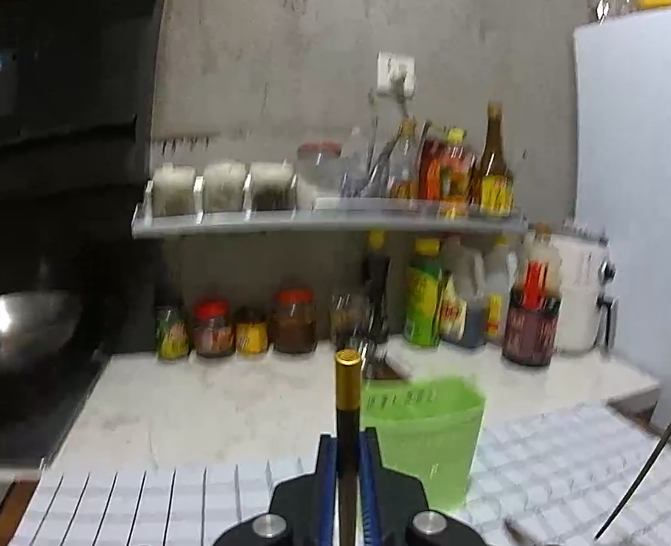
Is it the case that the surface at <523, 291> lies farther from the camera than the surface at <515, 490>? Format: JSON
Answer:
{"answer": true}
Guess how far the surface at <590, 82> is from the lens. In mm, please. Format: JSON
Answer:
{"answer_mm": 891}
How much is the distance from the surface at <412, 326> to the surface at <523, 291>? In mm, please. Format: JSON
Answer:
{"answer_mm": 257}
Depth of the surface at <412, 326> from the viewer? In mm, please. Format: JSON
Answer:
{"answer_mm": 883}
